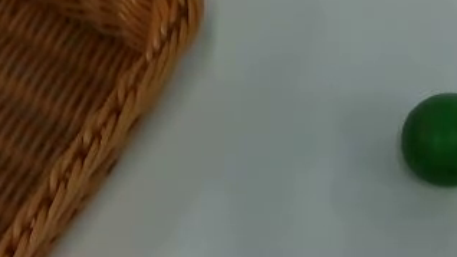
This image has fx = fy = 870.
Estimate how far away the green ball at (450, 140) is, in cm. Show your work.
Actual span ≈ 4.1 cm
Opposite edges: (450, 94), (450, 185)
Span in the image = 185 - 94 = 91 px
Depth = focal length × actual span / span in the image = 870 × 4.1 / 91 = 39.2 cm
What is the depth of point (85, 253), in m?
0.402
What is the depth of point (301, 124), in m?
0.425
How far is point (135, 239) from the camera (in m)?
0.404
